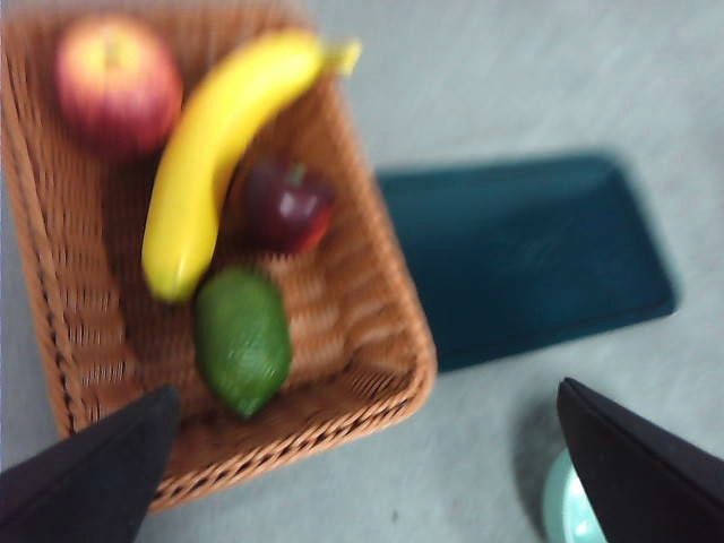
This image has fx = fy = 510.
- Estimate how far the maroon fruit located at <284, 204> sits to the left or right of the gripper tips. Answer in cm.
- 5.1 cm to the left
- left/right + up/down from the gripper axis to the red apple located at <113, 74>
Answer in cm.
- 14.3 cm to the left; 7.4 cm up
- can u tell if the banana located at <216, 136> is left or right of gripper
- left
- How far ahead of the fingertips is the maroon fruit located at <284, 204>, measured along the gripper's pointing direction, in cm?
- 19.1 cm
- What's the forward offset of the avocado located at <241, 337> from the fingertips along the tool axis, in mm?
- 145 mm
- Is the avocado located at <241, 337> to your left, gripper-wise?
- yep
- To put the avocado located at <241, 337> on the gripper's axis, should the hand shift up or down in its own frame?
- down
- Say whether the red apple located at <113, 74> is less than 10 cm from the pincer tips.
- nope
